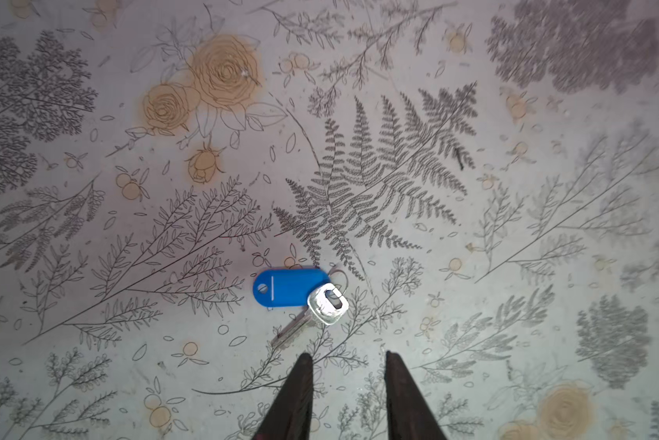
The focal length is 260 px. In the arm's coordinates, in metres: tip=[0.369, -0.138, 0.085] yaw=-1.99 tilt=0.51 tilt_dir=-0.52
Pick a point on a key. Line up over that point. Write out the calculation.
Key: pixel (328, 306)
Spot straight below the gripper: (341, 307)
Gap right in the image ≈ -0.008 m
Gap up in the image ≈ 0.001 m
Image right, in the arm's axes = (cos(yaw), sin(yaw)) = (cos(-1.99), sin(-1.99)) = (-0.407, -0.913)
Image up, in the arm's axes = (-sin(yaw), cos(yaw)) = (0.913, -0.407)
Move = gap right × image right + gap up × image up = -0.008 × (-0.407, -0.913) + 0.001 × (0.913, -0.407) = (0.004, 0.007) m
Goal = tip + move = (0.369, -0.138) + (0.004, 0.007) = (0.373, -0.131) m
Distance to move = √(0.004² + 0.007²) = 0.008 m
Already lined up (within 0.02 m)? 0.008 < 0.02, so yes
